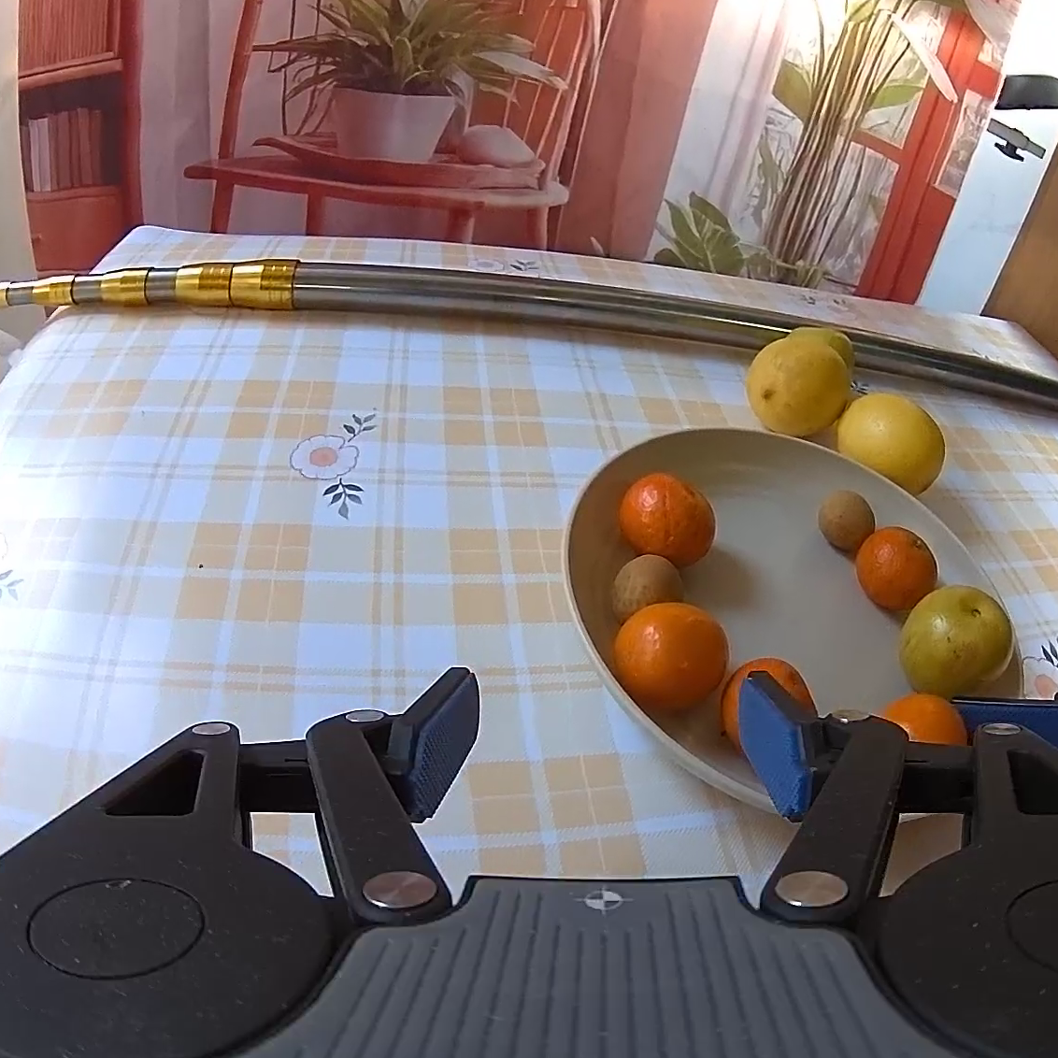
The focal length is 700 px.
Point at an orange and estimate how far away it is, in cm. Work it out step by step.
Position in the image: (666, 516)
Edge pixels: (622, 498), (711, 542)
Span in pixels = sqrt((711 - 622)^2 + (542 - 498)^2) = 99 px
Actual span ≈ 3.8 cm
Distance = focal length * actual span / span in pixels = 700 * 3.8 / 99 = 26.9 cm
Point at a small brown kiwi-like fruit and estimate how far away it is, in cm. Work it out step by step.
Position in the image: (646, 579)
Edge pixels: (613, 595), (678, 571)
Span in pixels = sqrt((678 - 613)^2 + (595 - 571)^2) = 69 px
Actual span ≈ 2.5 cm
Distance = focal length * actual span / span in pixels = 700 * 2.5 / 69 = 25.4 cm
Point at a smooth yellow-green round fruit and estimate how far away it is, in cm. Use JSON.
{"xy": [885, 432], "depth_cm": 33.3}
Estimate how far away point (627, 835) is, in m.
0.200
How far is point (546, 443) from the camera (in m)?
0.333
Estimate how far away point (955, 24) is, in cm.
60.8
